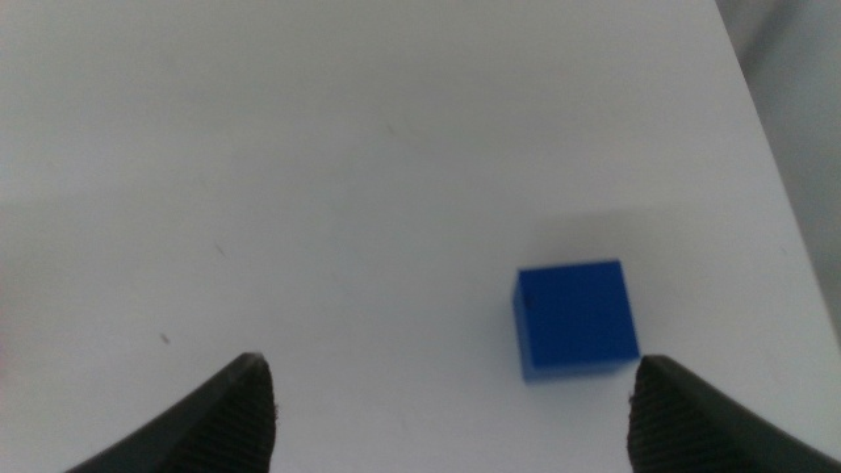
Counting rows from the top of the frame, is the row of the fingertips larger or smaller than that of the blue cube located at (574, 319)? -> larger
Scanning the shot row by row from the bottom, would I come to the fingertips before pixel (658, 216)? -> yes
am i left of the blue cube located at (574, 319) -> yes
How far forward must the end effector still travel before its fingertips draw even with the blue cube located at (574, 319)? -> 0.154 m
